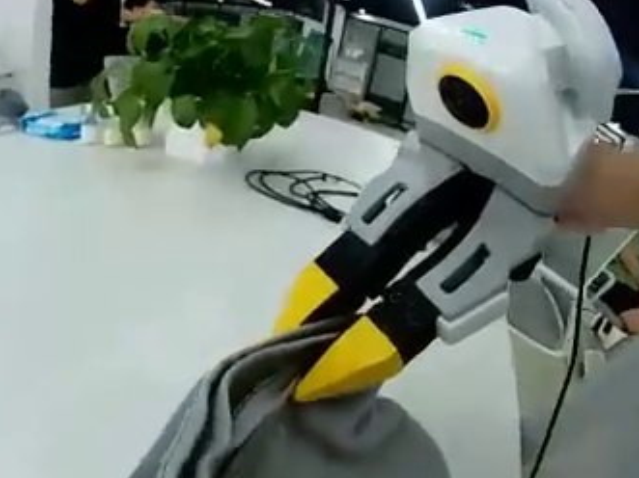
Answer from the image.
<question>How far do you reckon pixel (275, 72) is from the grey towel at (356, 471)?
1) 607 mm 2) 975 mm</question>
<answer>1) 607 mm</answer>
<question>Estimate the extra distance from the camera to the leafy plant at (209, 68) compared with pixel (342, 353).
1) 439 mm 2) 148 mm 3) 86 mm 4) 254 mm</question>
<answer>1) 439 mm</answer>
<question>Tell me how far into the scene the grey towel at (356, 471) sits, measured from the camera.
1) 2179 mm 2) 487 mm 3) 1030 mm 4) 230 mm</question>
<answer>4) 230 mm</answer>
